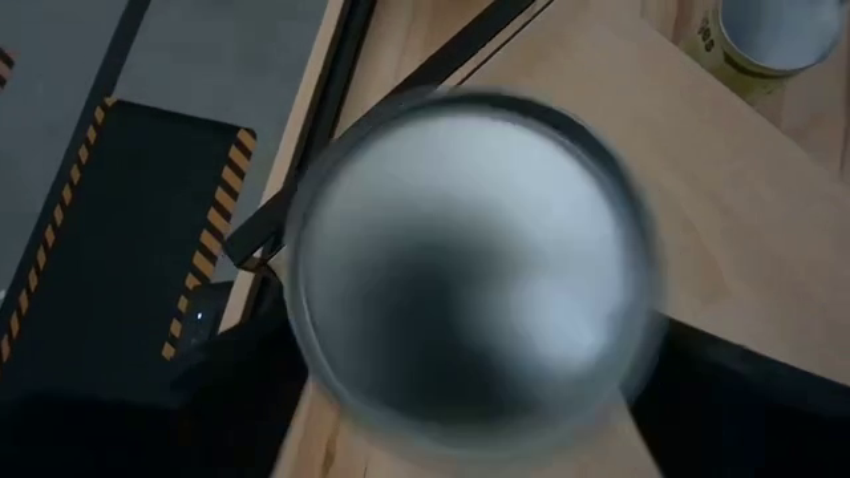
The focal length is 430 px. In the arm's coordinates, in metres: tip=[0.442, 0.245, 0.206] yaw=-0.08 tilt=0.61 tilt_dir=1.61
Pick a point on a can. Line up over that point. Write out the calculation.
Can: at (473, 266)
Spot straight below the gripper: (467, 318)
Error right in the image ≈ 0.002 m
Error up in the image ≈ 0.005 m
Image right, in the arm's axes = (cos(yaw), sin(yaw)) = (cos(-0.08), sin(-0.08)) = (0.997, -0.080)
Image up, in the arm's axes = (-sin(yaw), cos(yaw)) = (0.080, 0.997)
Move = error right × image right + error up × image up = 0.002 × (0.997, -0.080) + 0.005 × (0.080, 0.997) = (0.002, 0.005) m
Target = tip + move = (0.442, 0.245) + (0.002, 0.005) = (0.444, 0.250) m
Length of the move = √(0.002² + 0.005²) = 0.005 m
Lined up before the move (within 0.02 m)? 0.005 < 0.02, so yes
